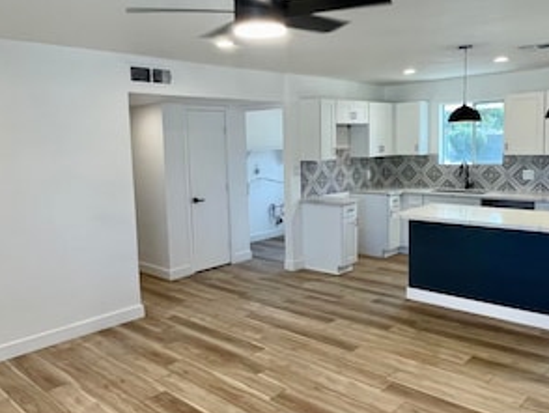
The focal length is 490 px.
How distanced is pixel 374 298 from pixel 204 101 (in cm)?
294

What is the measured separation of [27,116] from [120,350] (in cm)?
199

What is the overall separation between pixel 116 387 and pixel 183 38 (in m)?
2.60

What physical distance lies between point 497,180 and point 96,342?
17.7ft

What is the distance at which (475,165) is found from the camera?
6.86 meters

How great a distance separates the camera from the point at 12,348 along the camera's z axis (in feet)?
12.9

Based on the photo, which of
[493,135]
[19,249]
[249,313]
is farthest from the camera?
[493,135]

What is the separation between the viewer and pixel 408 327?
4.32 meters

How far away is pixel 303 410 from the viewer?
3.06 metres

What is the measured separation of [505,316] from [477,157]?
312cm

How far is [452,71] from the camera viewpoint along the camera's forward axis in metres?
6.14

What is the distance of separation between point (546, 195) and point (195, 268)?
4.52 meters

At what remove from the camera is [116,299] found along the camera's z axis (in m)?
4.58

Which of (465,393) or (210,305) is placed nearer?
(465,393)

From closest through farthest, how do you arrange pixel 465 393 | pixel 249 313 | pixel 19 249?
pixel 465 393 < pixel 19 249 < pixel 249 313

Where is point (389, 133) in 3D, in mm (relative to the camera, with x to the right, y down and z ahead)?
(1668, -1061, 7084)

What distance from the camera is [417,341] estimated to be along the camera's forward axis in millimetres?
4035

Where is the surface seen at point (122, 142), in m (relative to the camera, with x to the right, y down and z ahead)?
(-1.37, -0.58, 4.45)

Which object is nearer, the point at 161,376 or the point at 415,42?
the point at 161,376

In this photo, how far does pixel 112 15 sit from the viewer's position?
10.3ft

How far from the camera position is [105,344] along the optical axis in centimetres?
415

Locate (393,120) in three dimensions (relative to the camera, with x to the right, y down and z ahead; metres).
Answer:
(1.74, -1.26, 7.13)

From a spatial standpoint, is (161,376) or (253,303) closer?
(161,376)
